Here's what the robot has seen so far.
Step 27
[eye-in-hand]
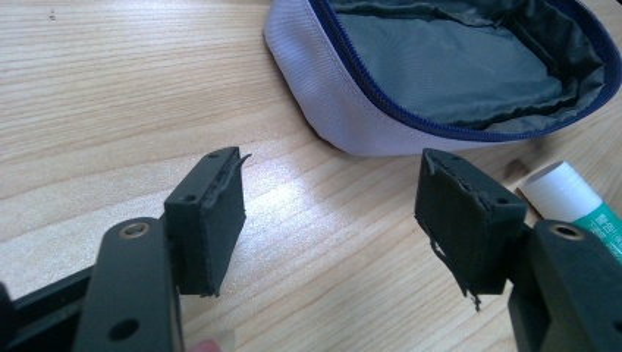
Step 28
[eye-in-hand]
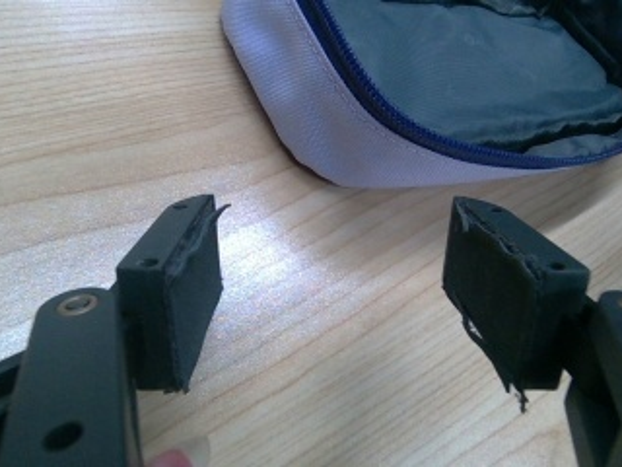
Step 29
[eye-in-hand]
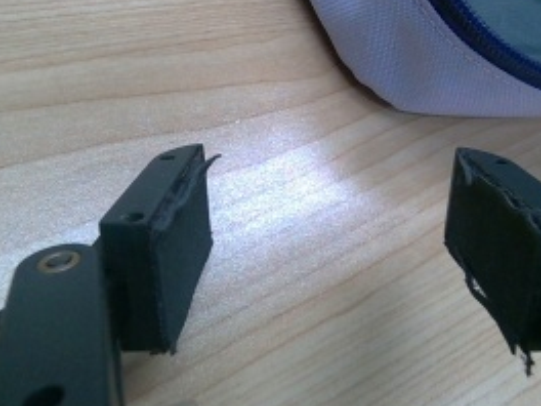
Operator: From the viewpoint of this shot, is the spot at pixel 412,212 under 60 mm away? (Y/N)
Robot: N
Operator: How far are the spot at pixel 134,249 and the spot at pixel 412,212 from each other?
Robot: 88 mm
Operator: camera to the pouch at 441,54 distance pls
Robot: 114 mm
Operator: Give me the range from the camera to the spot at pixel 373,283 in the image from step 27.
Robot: 125 mm
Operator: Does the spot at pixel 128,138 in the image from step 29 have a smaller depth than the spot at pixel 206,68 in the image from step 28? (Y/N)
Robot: Y
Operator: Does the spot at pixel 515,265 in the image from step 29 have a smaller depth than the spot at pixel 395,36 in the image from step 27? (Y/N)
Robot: Y
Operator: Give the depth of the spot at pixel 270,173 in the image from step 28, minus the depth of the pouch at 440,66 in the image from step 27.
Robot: -59 mm
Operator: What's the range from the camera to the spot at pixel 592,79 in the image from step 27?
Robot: 201 mm
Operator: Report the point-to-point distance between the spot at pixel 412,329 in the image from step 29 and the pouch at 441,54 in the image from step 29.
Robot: 73 mm
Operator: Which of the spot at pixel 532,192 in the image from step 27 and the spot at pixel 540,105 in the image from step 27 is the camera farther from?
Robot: the spot at pixel 540,105 in the image from step 27
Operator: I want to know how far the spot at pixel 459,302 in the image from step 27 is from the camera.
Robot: 133 mm
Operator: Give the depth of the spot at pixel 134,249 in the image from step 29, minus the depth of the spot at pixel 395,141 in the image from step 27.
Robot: -60 mm
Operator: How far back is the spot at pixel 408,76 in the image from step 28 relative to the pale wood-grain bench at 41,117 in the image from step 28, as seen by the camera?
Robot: 56 mm
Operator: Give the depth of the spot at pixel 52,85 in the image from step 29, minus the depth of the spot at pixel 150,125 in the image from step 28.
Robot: -20 mm
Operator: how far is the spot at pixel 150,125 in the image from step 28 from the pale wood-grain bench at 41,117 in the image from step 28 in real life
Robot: 30 mm
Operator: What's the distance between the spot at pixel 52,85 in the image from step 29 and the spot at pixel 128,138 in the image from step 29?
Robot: 23 mm
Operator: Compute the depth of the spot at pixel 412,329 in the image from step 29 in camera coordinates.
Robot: 115 mm
